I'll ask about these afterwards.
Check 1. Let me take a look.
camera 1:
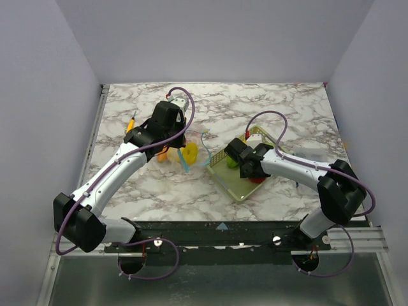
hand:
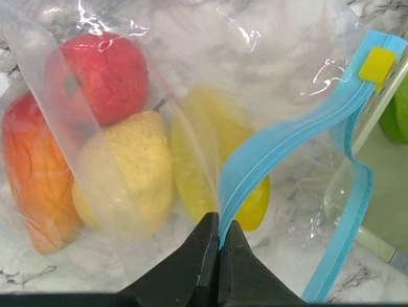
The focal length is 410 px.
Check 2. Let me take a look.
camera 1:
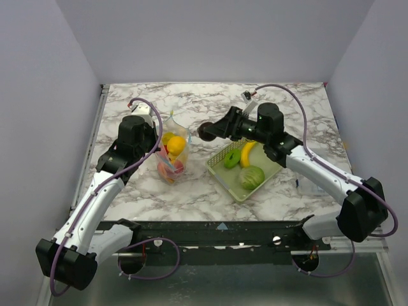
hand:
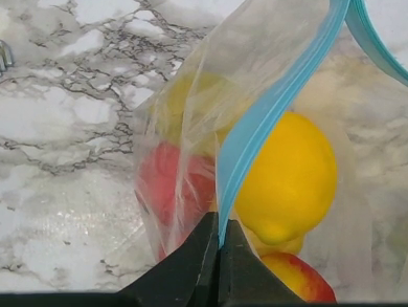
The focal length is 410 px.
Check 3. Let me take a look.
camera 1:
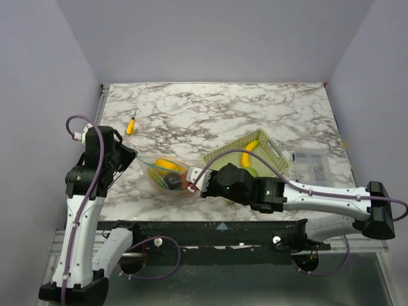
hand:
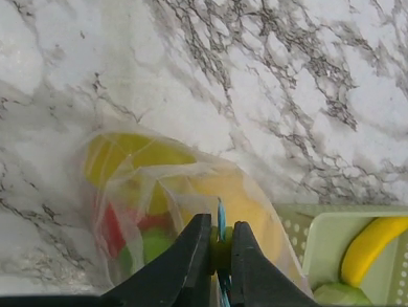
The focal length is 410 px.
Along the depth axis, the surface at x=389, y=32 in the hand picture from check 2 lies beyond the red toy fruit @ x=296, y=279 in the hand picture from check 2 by 18 cm.
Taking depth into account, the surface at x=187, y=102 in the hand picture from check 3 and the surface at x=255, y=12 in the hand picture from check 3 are 12 cm apart.
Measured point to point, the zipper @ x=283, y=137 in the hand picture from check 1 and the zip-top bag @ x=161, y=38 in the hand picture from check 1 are 22 cm apart.
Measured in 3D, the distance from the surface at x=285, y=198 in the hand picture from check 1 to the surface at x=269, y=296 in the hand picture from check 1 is 27 cm.
